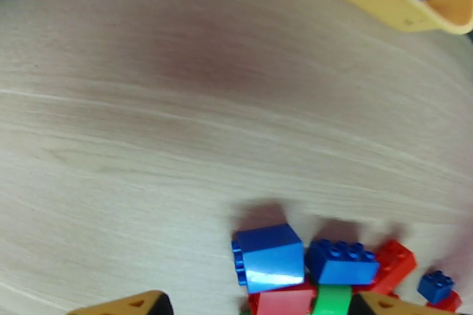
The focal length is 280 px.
the adjoining yellow tray z distance from camera	0.146 meters.
the blue brick seen at (269,252) aperture needed	0.044 meters.
the blue brick seen at (269,252) observed depth	0.164 meters.
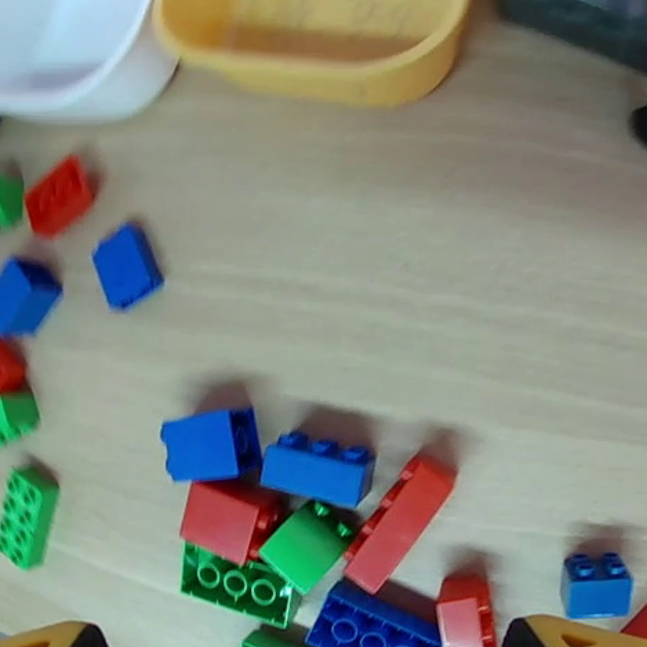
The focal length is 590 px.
the green brick seen at (253,591) z distance from camera	0.283 meters.
the red lego seen at (422,489) observed depth	0.248 meters.
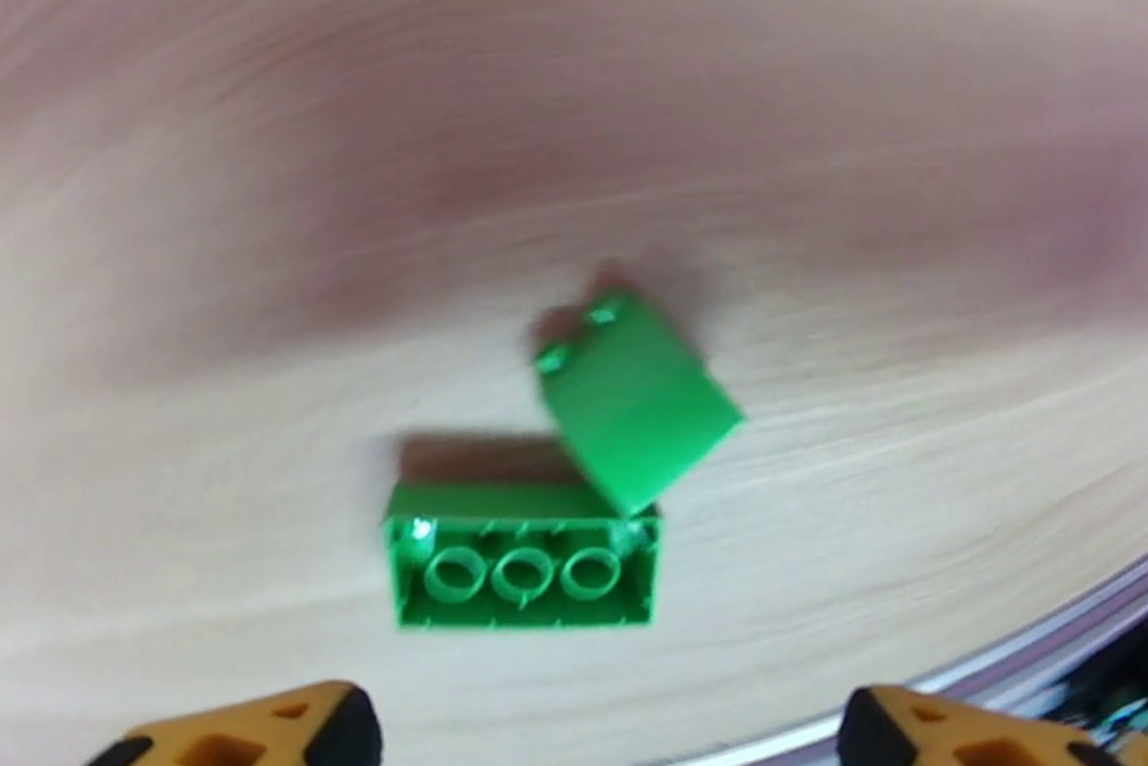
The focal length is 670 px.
the green lego seen at (486,554) z distance from camera	0.148 meters.
